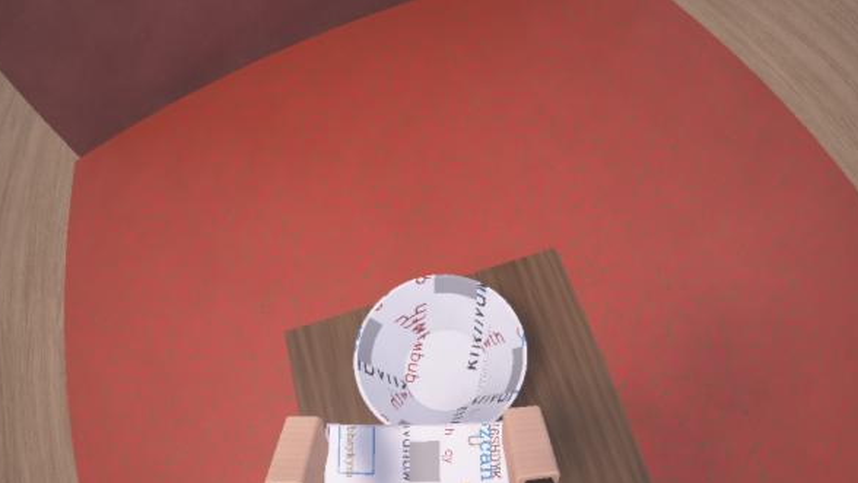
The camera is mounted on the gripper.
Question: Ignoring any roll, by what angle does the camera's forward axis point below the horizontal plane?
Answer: about 60 degrees

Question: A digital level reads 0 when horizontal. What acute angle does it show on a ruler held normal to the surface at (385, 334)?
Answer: about 30 degrees

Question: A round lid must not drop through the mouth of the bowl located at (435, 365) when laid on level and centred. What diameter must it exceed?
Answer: about 4 in

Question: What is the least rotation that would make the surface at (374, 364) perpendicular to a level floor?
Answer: about 30 degrees

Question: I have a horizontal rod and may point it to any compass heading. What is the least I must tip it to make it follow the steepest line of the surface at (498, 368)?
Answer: about 60 degrees

